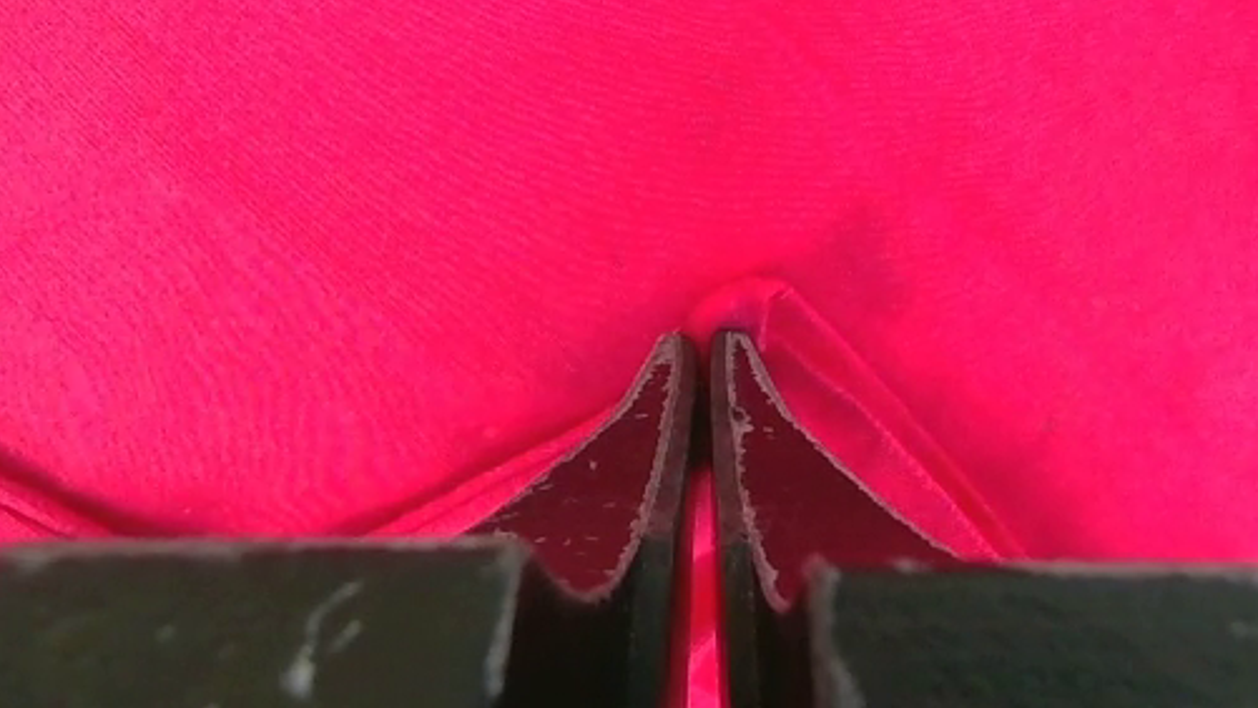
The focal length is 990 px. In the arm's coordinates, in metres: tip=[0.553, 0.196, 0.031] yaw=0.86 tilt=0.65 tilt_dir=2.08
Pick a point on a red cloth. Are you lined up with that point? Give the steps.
Red cloth: at (829, 365)
Going straight down, the gripper lands at: (702, 347)
Offset right in the picture ≈ 0.021 m
Offset up in the picture ≈ -0.004 m
Picture right, in the arm's axes = (cos(yaw), sin(yaw)) = (cos(0.86), sin(0.86)) = (0.652, 0.758)
Picture up, in the arm's axes = (-sin(yaw), cos(yaw)) = (-0.758, 0.652)
Move = offset right × picture right + offset up × picture up = 0.021 × (0.652, 0.758) + (-0.004) × (-0.758, 0.652) = (0.017, 0.013) m
Goal = tip + move = (0.553, 0.196) + (0.017, 0.013) = (0.570, 0.209) m
Distance to move = √(0.017² + 0.013²) = 0.021 m
Lined up (within 0.02 m)? 0.021 ≥ 0.02, so no
